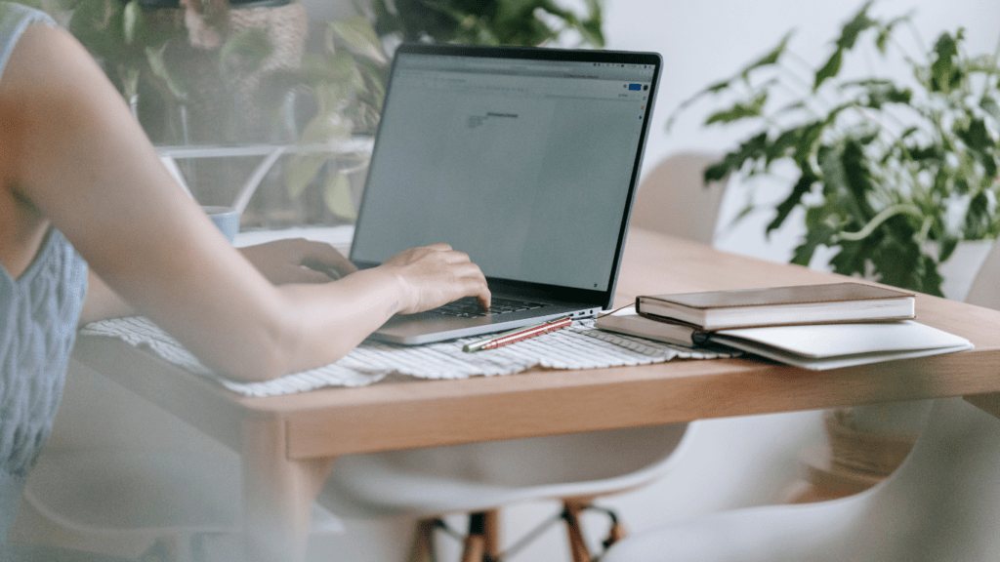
Seen from the camera, the laptop keyboard lies at a depth of 129.8 cm.
The distance of the book seen at (x=780, y=306) from the laptop keyboard seen at (x=478, y=309) is about 33.1 cm.
The distance from the camera to the pen seen at (x=518, y=335) is 118.9 cm.
The book seen at (x=780, y=306) is at a depth of 116.5 cm.
